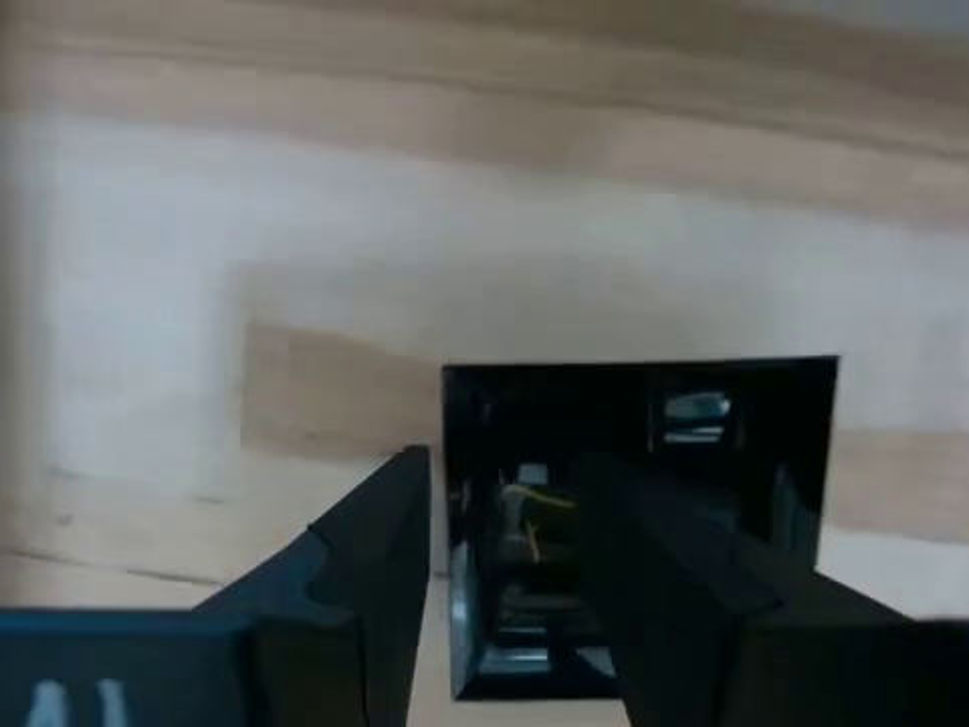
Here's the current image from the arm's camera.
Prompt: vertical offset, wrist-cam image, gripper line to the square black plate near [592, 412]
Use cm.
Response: 0.9 up

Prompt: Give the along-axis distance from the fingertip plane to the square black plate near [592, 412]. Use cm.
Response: 0.9

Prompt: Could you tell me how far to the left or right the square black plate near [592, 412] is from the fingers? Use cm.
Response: 1.4 to the right

